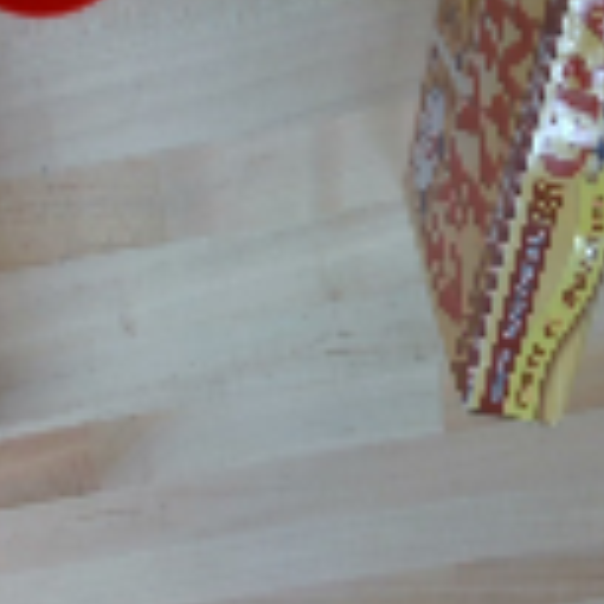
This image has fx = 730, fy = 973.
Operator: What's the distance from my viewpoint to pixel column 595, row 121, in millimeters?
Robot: Approximately 238 mm
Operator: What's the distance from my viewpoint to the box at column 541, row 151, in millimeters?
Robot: Approximately 241 mm
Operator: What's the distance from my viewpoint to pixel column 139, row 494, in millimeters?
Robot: Approximately 407 mm
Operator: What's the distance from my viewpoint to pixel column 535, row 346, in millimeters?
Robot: Approximately 261 mm
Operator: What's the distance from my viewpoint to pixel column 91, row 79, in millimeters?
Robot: Approximately 325 mm
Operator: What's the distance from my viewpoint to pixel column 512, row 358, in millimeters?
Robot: Approximately 263 mm
